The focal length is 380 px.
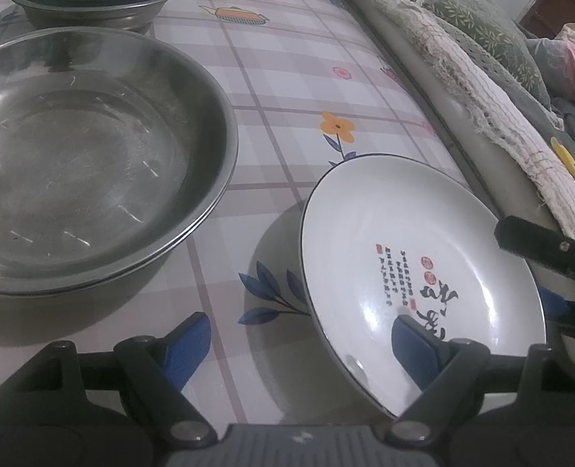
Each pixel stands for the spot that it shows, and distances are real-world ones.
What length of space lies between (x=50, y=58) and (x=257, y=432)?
255 mm

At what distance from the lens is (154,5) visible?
241 mm

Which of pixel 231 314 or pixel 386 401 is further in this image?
pixel 231 314

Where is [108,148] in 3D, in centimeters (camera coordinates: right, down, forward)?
(-10.7, -5.1, 20.1)

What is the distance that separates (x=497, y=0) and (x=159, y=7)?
3004mm

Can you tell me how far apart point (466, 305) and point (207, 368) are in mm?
168

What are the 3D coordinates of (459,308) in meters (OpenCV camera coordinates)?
(0.111, 0.049, 0.220)

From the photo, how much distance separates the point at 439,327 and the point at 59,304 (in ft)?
0.671

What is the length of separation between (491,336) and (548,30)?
3089 millimetres

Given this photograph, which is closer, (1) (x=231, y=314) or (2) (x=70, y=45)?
(1) (x=231, y=314)

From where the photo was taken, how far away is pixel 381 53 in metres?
0.452

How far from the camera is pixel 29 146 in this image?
17.8 centimetres

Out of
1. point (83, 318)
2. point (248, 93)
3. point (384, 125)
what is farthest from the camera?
point (384, 125)

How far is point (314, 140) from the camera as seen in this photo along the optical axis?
274 millimetres

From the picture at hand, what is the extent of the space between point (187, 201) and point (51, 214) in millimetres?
74

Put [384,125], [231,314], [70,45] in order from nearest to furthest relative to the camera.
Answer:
[231,314] < [70,45] < [384,125]

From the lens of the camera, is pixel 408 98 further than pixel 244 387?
Yes

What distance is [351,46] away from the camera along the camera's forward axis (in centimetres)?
41.0

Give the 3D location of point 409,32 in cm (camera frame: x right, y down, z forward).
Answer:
(16.8, -28.1, 44.8)

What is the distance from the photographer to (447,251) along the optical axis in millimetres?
244

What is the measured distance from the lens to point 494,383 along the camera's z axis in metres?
0.076

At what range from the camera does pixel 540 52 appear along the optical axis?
1.960 feet

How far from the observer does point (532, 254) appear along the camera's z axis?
0.515 ft
